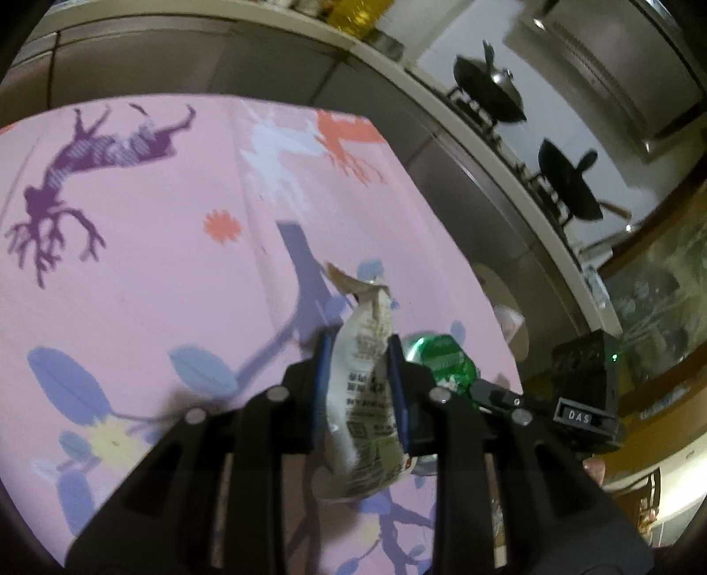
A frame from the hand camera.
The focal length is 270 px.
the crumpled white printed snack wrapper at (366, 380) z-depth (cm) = 11.2
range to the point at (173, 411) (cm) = 11.5
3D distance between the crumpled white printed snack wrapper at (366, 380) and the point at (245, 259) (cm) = 13.2
